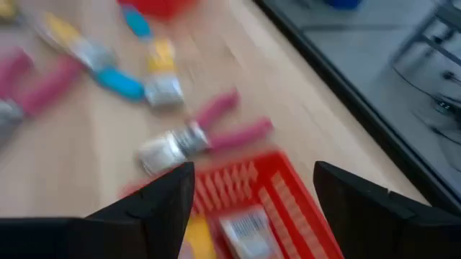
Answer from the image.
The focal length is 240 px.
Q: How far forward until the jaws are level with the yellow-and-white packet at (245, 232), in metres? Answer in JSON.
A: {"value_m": 0.033}
